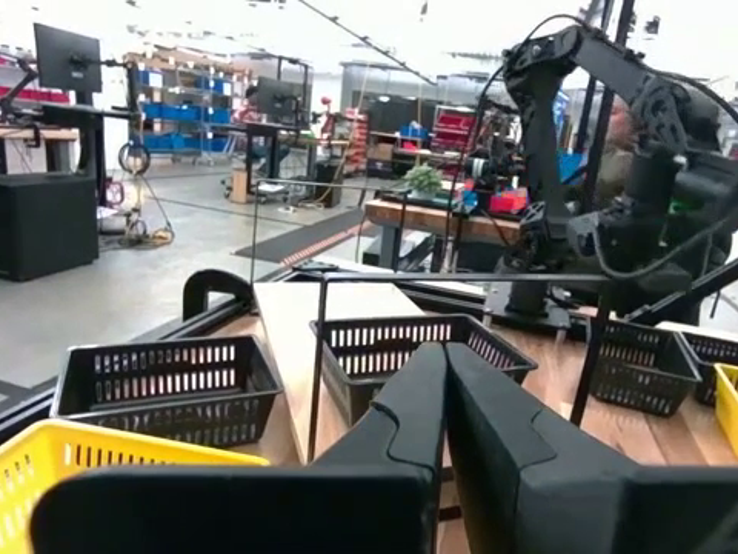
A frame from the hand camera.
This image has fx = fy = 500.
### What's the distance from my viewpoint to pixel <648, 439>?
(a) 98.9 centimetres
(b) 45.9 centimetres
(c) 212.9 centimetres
(b)

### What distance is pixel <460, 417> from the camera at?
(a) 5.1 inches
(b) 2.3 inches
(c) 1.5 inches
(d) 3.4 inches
(d)

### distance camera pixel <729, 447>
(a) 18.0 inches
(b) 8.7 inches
(a)

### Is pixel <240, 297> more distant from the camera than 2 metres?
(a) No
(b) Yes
(a)

